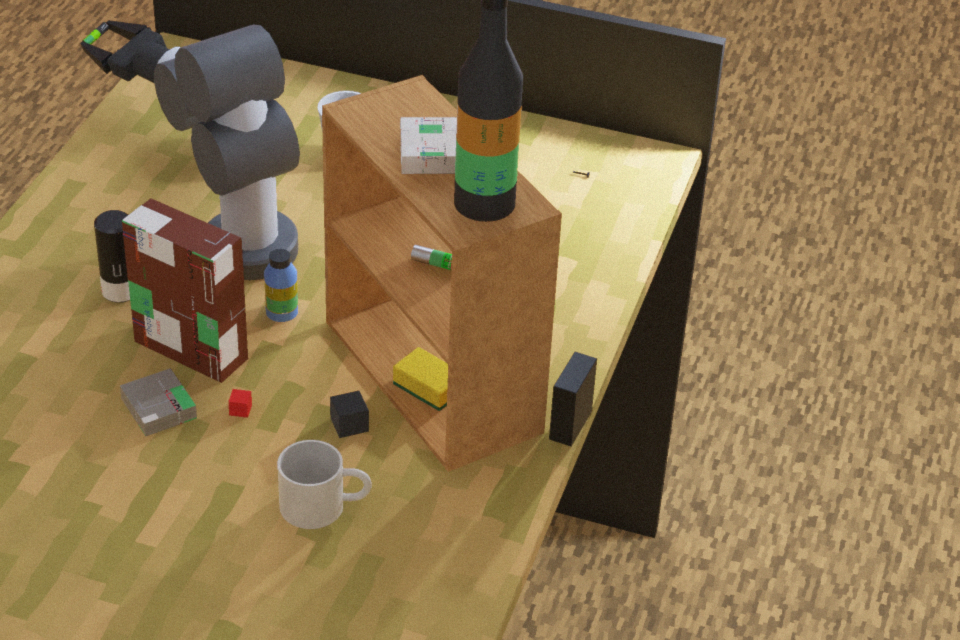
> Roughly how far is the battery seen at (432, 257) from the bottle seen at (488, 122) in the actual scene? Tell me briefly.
0.35 m
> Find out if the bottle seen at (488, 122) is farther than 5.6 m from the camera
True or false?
False.
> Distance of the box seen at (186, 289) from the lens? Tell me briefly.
I'd estimate 2.61 m.
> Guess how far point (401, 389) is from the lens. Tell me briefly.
Depth: 2.67 m.
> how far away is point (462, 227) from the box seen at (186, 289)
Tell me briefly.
Just about 0.45 m.
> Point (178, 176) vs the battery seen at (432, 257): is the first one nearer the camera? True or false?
False.
